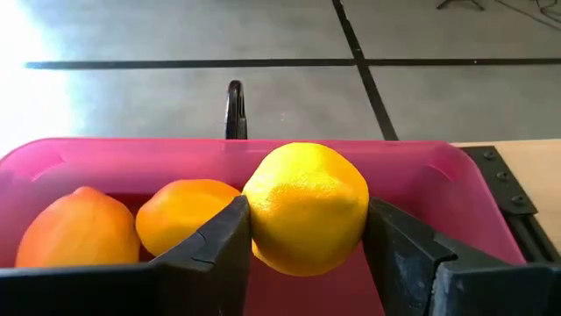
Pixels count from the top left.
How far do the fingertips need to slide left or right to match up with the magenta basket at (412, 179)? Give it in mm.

Taken left-right from the claw, the magenta basket at (412, 179) is located 76 millimetres right.

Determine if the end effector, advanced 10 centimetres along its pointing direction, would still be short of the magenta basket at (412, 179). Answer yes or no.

no

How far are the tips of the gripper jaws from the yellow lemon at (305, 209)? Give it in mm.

The distance from the fingertips to the yellow lemon at (305, 209) is 20 millimetres.

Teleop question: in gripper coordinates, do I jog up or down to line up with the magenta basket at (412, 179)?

In the end effector's frame, the vertical direction toward the magenta basket at (412, 179) is down.

